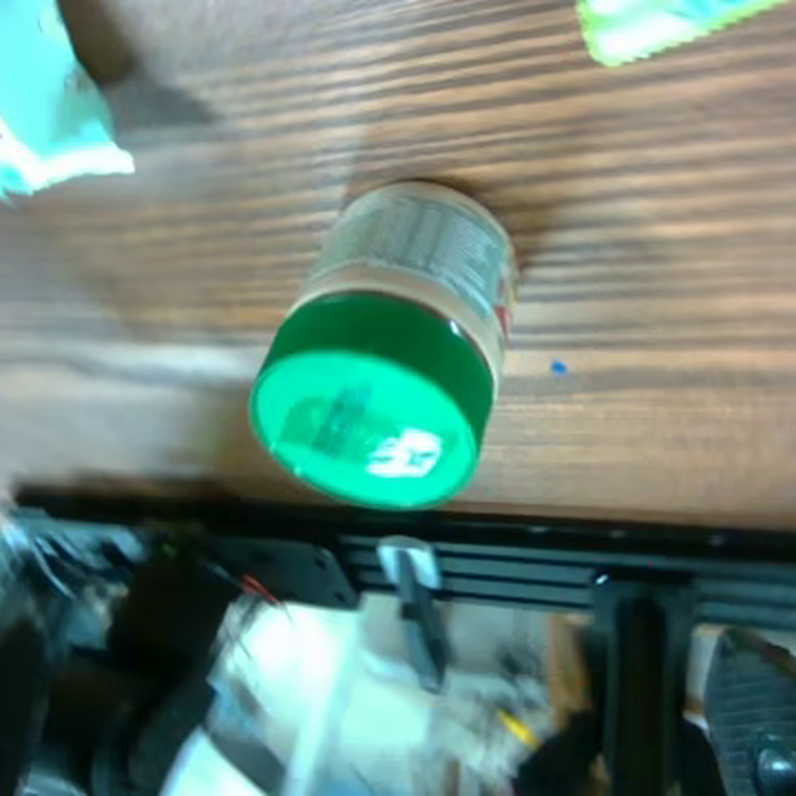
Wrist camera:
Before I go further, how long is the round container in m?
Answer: around 0.098 m
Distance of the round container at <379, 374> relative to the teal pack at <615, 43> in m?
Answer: About 0.093 m.
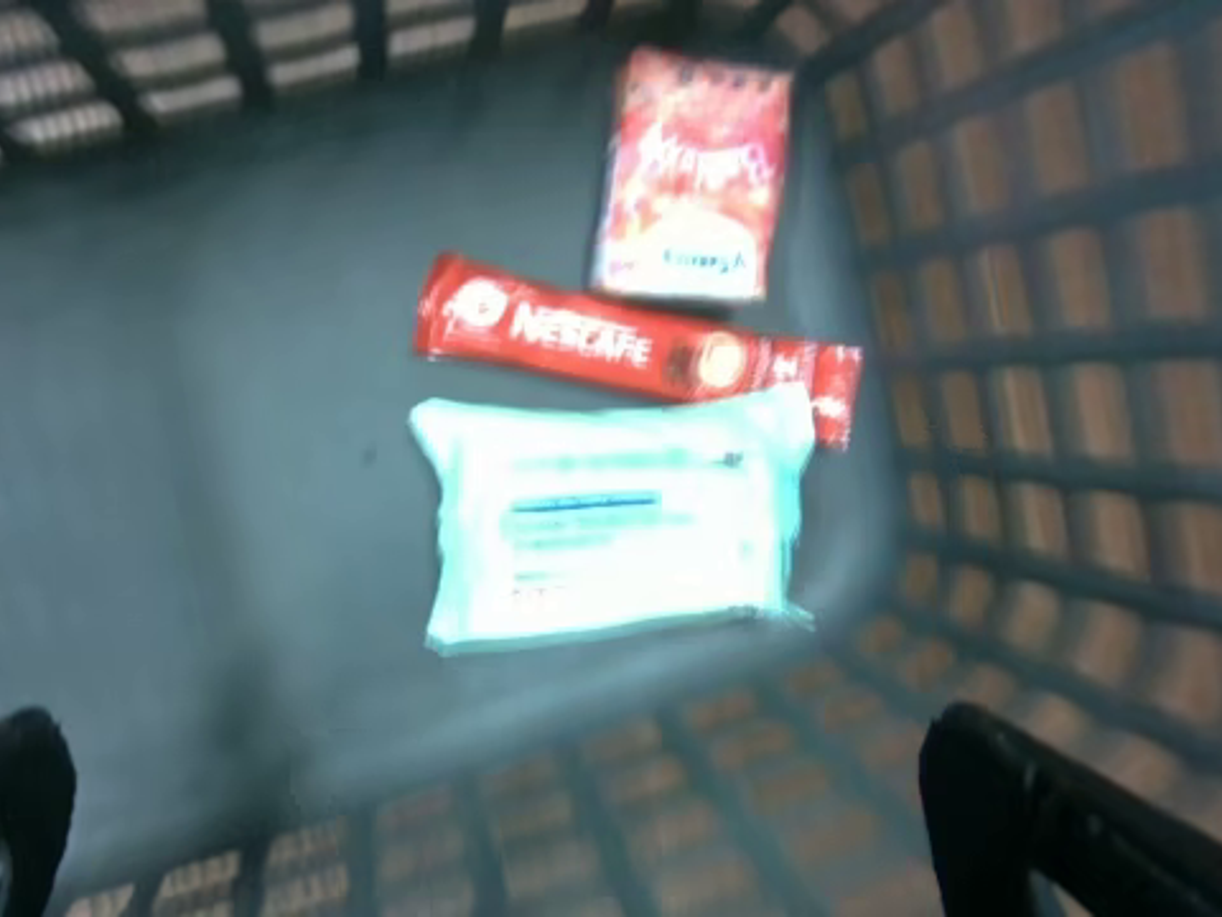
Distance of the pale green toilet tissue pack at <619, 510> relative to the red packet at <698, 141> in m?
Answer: About 0.123 m.
